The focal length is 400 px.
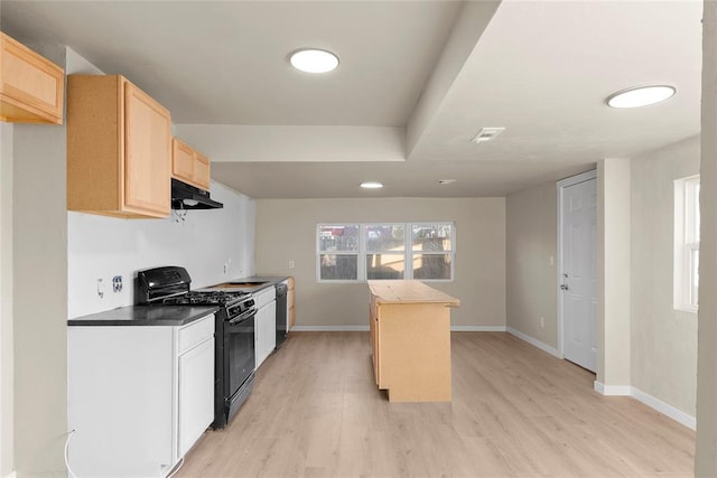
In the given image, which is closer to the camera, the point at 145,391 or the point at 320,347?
the point at 145,391

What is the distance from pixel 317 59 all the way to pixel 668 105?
199 cm

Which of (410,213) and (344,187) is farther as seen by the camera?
(410,213)

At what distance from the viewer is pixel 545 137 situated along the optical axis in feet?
9.50

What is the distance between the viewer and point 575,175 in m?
4.41

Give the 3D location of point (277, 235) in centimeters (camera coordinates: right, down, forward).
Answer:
(-130, -5, 647)

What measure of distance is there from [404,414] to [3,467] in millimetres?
2468

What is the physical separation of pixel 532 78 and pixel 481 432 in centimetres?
234

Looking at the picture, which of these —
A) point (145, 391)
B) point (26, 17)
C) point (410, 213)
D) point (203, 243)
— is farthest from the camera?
point (410, 213)

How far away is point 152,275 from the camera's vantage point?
3072mm

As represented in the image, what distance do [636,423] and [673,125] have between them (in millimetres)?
2171

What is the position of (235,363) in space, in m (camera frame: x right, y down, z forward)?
(-0.94, 0.95, 3.09)

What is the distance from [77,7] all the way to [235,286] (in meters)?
3.30

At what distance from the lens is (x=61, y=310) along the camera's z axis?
7.02ft

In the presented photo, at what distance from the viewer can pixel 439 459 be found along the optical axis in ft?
8.25

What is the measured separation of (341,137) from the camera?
352 cm

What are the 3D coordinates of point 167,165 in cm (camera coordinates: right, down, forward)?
(-125, -49, 265)

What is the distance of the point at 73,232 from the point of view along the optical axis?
2.26 metres

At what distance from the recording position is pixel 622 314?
3.63 meters

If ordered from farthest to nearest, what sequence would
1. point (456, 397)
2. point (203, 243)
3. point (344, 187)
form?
1. point (344, 187)
2. point (203, 243)
3. point (456, 397)

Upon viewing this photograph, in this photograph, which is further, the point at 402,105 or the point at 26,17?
the point at 402,105

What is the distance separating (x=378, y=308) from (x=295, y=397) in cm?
107

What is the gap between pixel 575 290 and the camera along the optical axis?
453 cm
